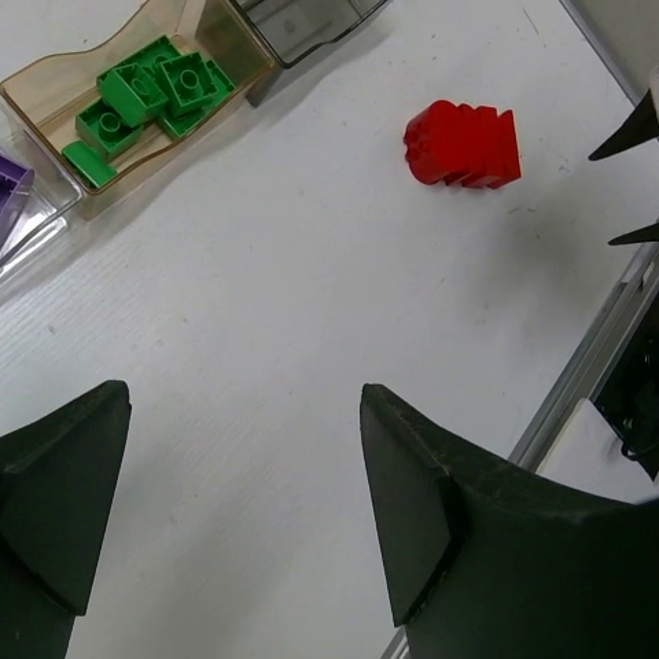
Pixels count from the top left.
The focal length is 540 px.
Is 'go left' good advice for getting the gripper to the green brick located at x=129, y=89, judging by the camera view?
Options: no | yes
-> yes
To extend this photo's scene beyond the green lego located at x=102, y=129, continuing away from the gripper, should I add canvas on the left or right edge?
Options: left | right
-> left
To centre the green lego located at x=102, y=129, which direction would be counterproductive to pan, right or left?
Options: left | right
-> right
